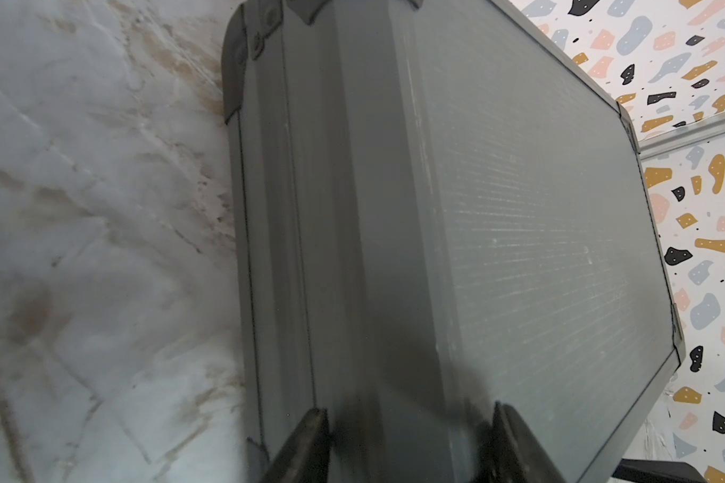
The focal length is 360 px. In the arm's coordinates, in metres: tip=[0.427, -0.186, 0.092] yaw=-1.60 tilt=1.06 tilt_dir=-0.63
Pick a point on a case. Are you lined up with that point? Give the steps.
Case: pixel (454, 271)
Where the gripper would land, going straight down: (411, 425)
Gap right in the image ≈ -0.006 m (measured parallel to the ground, though from here the point appears right of the landing spot)
Gap up in the image ≈ 0.035 m
Image right, in the arm's axes = (cos(yaw), sin(yaw)) = (cos(-1.60), sin(-1.60)) = (-0.029, -1.000)
Image up, in the arm's axes = (-sin(yaw), cos(yaw)) = (1.000, -0.029)
Move = gap right · image right + gap up · image up = -0.006 · (-0.029, -1.000) + 0.035 · (1.000, -0.029) = (0.035, 0.005) m
Goal = tip + move = (0.427, -0.186) + (0.035, 0.005) = (0.462, -0.181) m
Length of the move = √(0.035² + 0.005²) = 0.035 m
Lined up (within 0.02 m)? 0.035 ≥ 0.02, so no
